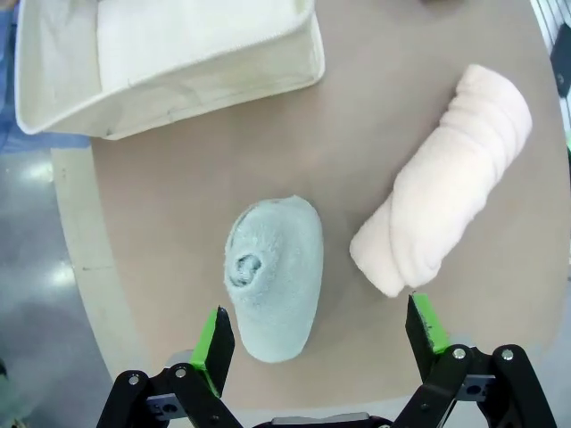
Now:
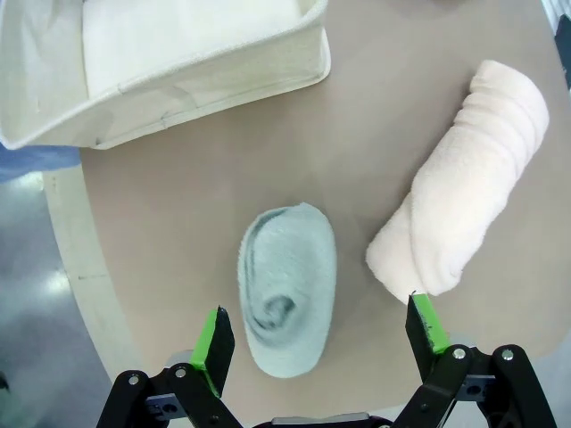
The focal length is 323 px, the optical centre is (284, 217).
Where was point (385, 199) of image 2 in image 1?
[372, 195]
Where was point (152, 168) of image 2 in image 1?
[157, 159]
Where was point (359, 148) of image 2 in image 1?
[349, 146]
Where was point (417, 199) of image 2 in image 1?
[397, 193]
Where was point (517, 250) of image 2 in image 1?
[502, 250]
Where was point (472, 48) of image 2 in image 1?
[461, 55]
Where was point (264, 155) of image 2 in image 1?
[260, 150]
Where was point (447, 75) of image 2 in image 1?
[436, 80]
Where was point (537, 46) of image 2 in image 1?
[528, 54]
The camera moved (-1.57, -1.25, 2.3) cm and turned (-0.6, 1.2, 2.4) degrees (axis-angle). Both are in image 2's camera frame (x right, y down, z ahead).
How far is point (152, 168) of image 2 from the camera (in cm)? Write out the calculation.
Same point in image 1: (157, 159)
Lens distortion: too large to triangulate
Depth by eye ≈ 32.4 cm
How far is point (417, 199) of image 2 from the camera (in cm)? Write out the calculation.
Same point in image 1: (397, 193)
Lens distortion: too large to triangulate
Depth by eye ≈ 24.4 cm
